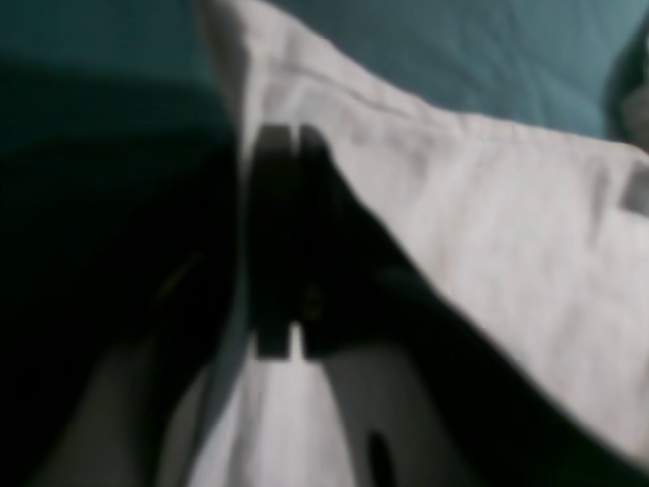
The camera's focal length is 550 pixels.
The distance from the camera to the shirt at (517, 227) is 10.0 in.
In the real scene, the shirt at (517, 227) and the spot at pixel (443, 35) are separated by 3.7 in, point to point.
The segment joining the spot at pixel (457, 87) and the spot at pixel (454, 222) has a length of 2.2 in.
